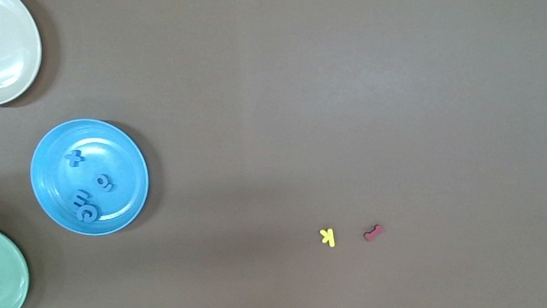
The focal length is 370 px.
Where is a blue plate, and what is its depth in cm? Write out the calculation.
Pixel: (119, 158)
Opposite edges: (46, 134), (133, 220)
Apparent span = sqrt((133 - 46)^2 + (220 - 134)^2) = 122 px
Actual span: about 20.0 cm
Depth = focal length * actual span / apparent span = 370 * 20.0 / 122 = 60.7 cm
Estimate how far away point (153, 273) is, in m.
0.668
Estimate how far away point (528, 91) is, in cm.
61.5
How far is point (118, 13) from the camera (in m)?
0.597
